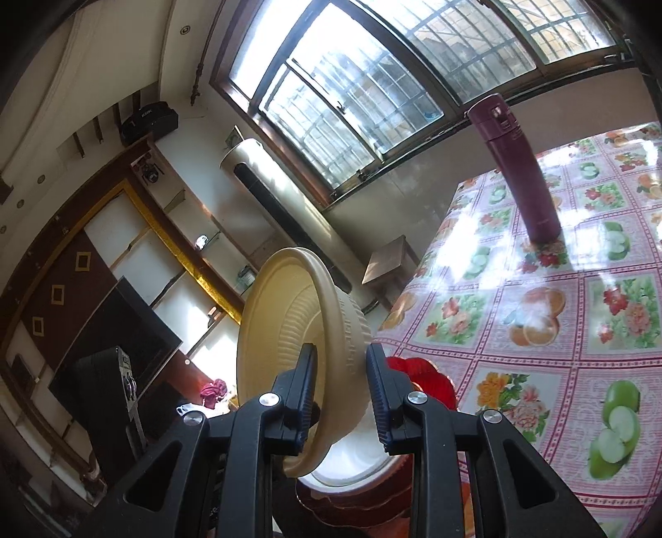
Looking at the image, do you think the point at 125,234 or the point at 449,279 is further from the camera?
the point at 125,234

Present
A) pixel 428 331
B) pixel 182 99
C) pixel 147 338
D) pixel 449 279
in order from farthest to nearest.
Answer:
pixel 182 99, pixel 147 338, pixel 449 279, pixel 428 331

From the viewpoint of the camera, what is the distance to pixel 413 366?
0.262 metres

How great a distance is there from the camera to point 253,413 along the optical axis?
71mm

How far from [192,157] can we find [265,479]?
2.388 metres

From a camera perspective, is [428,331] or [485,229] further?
[485,229]

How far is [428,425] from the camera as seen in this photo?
65mm

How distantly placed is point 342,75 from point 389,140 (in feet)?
1.844

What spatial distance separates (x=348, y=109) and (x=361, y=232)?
0.986m

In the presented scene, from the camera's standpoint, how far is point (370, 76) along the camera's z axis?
1.175 m

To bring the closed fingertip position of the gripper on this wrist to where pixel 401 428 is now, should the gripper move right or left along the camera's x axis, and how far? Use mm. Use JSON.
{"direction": "right", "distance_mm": 19}

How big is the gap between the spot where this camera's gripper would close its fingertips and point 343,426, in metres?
0.038

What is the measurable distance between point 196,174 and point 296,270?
2144 mm

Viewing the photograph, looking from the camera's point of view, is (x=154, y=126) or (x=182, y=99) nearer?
(x=154, y=126)

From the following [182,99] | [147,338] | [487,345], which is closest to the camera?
[487,345]

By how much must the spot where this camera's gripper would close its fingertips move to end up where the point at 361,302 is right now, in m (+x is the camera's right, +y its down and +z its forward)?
(0.191, 0.107, 1.929)

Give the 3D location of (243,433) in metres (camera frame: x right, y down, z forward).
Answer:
(-0.027, 0.043, 0.062)

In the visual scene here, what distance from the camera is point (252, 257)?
196.6cm

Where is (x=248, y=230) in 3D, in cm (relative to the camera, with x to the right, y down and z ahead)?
(-73.5, -44.9, 198.8)

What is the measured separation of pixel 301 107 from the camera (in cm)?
160.8

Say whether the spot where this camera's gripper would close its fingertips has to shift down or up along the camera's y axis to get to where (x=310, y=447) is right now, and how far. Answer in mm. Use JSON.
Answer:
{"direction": "down", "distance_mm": 38}

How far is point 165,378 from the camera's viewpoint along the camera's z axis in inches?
58.50

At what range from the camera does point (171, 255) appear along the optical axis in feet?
5.460

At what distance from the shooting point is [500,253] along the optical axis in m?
0.349

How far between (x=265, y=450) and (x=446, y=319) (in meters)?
0.329

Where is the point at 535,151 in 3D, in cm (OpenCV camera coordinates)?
(95.1, -64.1, 81.7)

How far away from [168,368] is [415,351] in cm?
188.5
